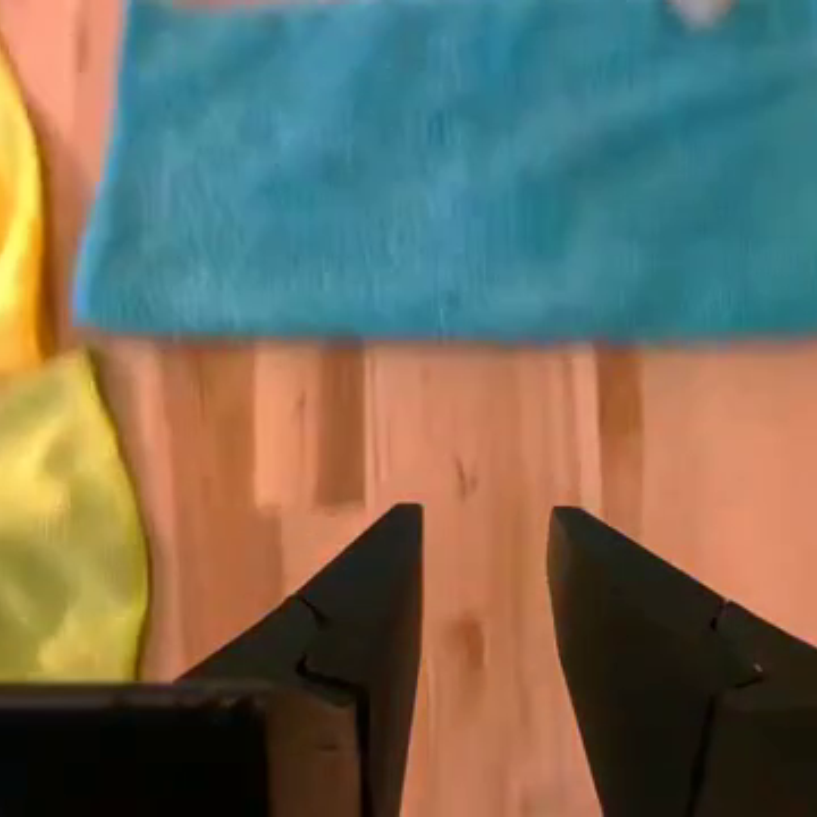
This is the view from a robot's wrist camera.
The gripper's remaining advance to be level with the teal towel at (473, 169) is 8.4in.
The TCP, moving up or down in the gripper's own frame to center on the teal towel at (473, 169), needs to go 1.9in up.
